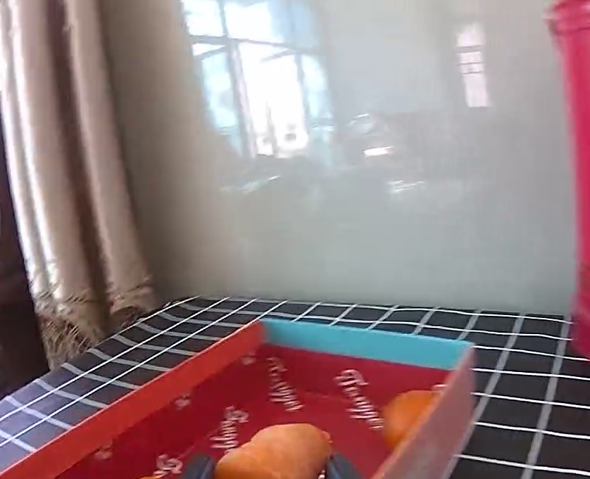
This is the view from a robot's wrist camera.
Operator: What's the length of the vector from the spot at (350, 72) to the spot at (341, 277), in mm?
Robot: 240 mm
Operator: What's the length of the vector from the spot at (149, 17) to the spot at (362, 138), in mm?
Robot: 373 mm
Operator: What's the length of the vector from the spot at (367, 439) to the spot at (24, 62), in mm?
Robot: 636 mm
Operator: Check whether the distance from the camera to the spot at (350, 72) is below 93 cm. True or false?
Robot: true
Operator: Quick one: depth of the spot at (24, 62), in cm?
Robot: 61.9 cm
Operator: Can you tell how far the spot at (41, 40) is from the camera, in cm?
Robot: 62.7 cm
